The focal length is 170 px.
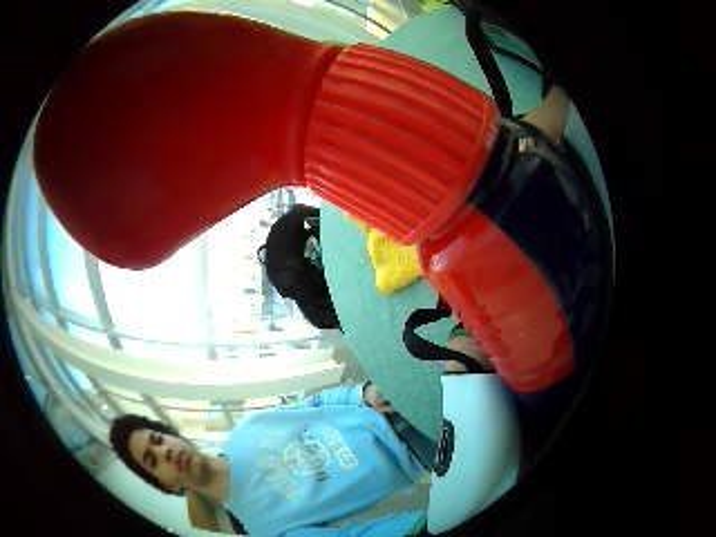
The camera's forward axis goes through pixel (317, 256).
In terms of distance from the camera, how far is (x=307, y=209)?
741mm

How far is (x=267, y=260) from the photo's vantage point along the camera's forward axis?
75.5 centimetres

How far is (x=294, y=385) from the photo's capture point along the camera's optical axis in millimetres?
1262

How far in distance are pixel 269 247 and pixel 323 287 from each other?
11.60 inches

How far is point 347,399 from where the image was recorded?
1.355 ft

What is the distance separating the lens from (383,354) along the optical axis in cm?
27.7

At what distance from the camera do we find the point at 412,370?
0.711ft

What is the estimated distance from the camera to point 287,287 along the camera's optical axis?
75.4 centimetres

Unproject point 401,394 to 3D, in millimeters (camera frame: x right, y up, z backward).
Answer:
(142, -236, -225)

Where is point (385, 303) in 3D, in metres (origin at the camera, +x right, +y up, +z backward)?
(0.119, -0.081, -0.285)

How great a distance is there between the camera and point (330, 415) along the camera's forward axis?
1.226 feet

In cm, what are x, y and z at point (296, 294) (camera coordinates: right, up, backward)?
(-9.3, -16.6, -75.3)

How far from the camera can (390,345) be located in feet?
0.869
